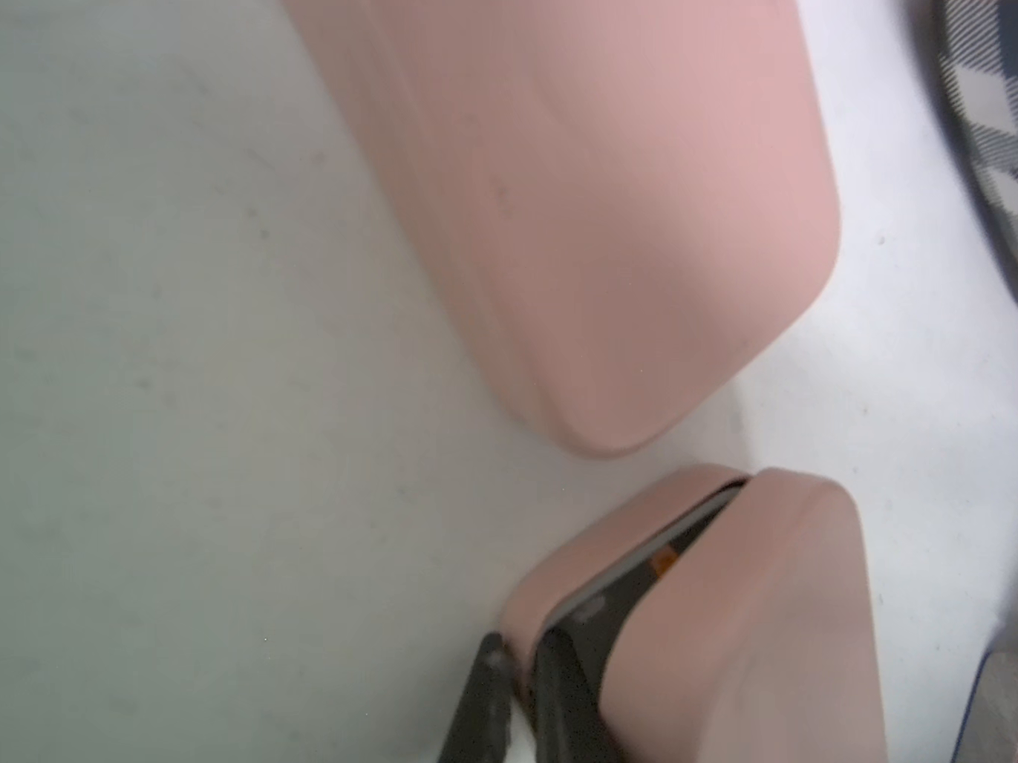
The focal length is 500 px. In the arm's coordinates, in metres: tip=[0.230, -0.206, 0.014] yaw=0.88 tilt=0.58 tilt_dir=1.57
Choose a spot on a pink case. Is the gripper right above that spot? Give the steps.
Pink case: at (573, 84)
Spot straight below the gripper: (530, 656)
Offset right in the picture ~ -0.002 m
Offset up in the picture ~ 0.090 m
Picture right, in the arm's axes = (cos(yaw), sin(yaw)) = (cos(0.88), sin(0.88)) = (0.637, 0.771)
Picture up, in the arm's axes = (-sin(yaw), cos(yaw)) = (-0.771, 0.637)
Move = offset right * picture right + offset up * picture up = -0.002 * (0.637, 0.771) + 0.090 * (-0.771, 0.637) = (-0.071, 0.056) m
Goal = tip + move = (0.230, -0.206) + (-0.071, 0.056) = (0.159, -0.150) m
Length of the move = sqrt((-0.071)**2 + 0.056**2) = 0.090 m
Lined up (within 0.02 m)? 0.090 >= 0.02, so no
